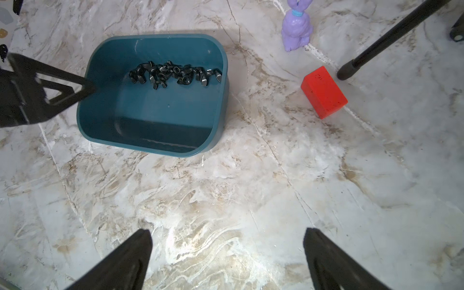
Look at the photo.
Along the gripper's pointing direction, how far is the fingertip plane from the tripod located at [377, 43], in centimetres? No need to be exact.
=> 15 centimetres
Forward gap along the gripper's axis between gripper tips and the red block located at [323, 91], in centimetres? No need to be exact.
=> 16 centimetres
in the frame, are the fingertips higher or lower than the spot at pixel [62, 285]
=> higher
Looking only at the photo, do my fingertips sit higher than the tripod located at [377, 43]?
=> no
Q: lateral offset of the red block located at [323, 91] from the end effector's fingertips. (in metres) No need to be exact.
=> 0.12 metres to the right
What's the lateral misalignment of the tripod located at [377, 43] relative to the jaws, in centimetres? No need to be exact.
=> 16 centimetres to the right
